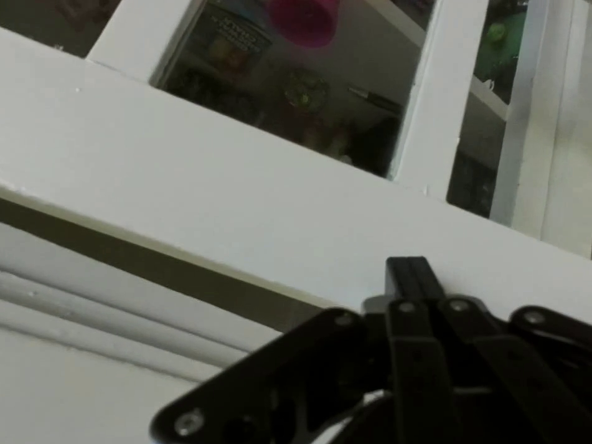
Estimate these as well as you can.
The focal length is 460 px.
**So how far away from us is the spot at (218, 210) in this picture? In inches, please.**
Looks like 6.5 inches.

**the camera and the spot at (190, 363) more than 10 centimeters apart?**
Yes

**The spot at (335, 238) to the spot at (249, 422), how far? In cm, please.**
I get 9.3 centimeters.

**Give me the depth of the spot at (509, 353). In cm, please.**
Around 9.5 centimeters.

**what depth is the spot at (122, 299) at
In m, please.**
It's roughly 0.234 meters from the lens.

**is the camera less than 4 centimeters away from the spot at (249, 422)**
No

